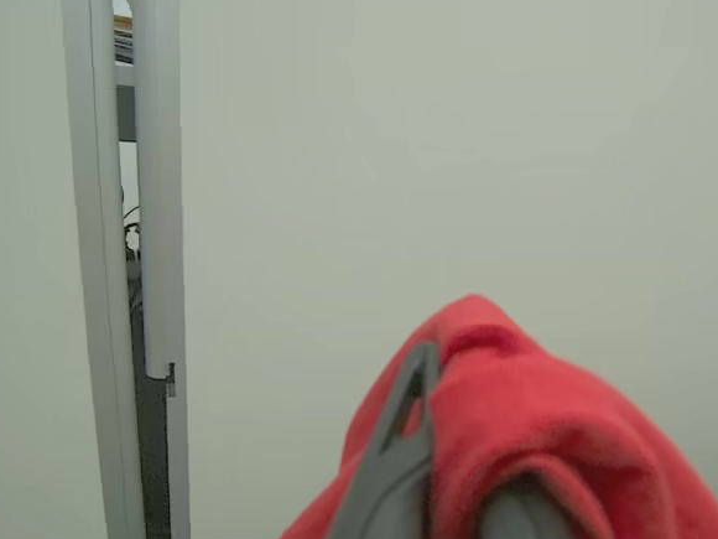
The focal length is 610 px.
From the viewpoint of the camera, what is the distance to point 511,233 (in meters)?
0.647

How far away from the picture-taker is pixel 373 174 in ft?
1.909

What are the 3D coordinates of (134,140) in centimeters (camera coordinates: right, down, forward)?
(-17.6, -10.0, 52.2)

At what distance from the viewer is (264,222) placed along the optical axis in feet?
1.844

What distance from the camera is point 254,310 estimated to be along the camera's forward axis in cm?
58.1

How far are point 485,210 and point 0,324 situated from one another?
44.0 cm

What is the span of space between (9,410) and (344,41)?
417 millimetres

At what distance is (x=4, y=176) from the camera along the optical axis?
0.496 m

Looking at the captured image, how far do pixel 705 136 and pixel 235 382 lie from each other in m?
0.610

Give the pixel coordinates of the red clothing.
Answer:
(622, 447)

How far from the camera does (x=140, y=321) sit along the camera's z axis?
1.860ft

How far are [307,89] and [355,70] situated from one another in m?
0.046

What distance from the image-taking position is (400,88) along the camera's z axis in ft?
1.862

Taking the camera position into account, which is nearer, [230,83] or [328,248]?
[230,83]

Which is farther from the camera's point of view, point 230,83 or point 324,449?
point 324,449

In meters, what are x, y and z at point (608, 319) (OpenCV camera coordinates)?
(0.313, 0.061, 0.729)

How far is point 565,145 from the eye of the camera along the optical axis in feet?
2.097

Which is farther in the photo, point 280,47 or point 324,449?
point 324,449
